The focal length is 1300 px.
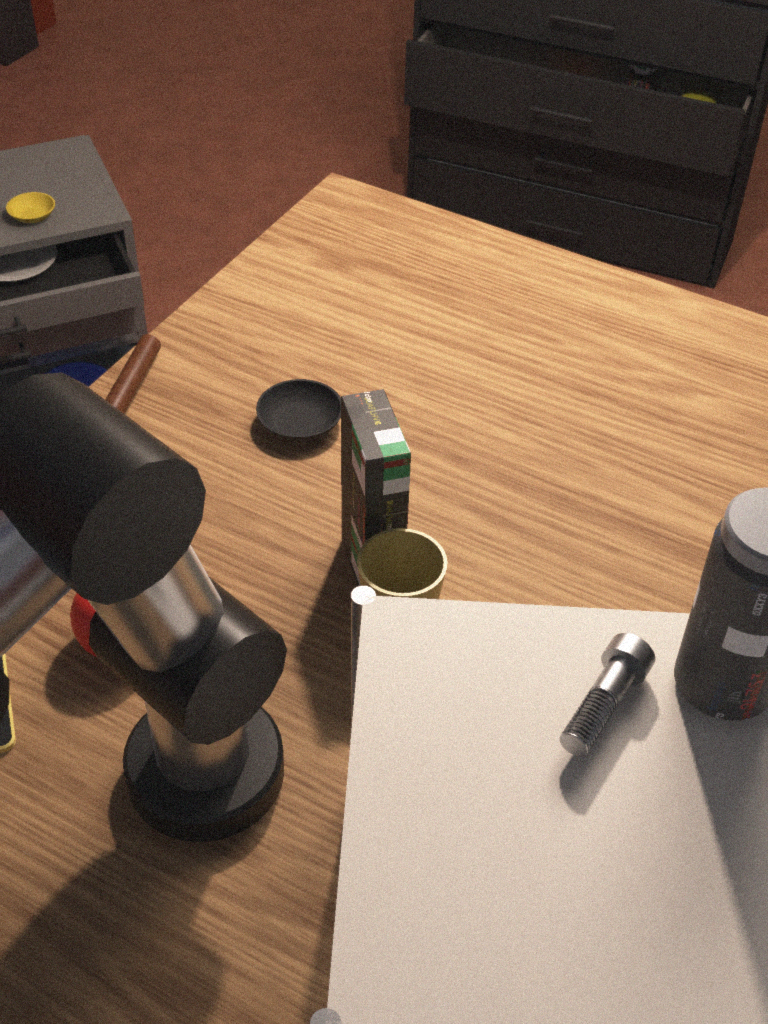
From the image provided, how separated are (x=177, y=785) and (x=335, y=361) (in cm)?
58.4

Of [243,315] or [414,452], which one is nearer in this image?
[414,452]

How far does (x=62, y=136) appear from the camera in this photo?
3.206 meters

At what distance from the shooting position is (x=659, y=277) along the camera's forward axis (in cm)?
284.9

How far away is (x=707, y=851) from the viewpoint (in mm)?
758

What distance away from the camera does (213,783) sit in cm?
102.5

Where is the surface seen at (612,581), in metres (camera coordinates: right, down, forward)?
(0.218, 0.066, 1.237)

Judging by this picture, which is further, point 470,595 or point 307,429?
point 307,429

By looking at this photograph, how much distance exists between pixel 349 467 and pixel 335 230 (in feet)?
1.881

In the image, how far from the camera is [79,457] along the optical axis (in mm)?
726

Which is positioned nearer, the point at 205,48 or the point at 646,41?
the point at 646,41

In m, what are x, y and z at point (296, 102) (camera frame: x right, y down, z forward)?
(-0.225, -1.055, 3.345)

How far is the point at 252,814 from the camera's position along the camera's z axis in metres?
1.033

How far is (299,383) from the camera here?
1397 millimetres

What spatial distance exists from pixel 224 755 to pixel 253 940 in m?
0.140

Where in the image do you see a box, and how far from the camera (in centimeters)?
(371, 471), 108.7 centimeters

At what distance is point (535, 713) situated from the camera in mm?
823

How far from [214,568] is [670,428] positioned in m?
0.512
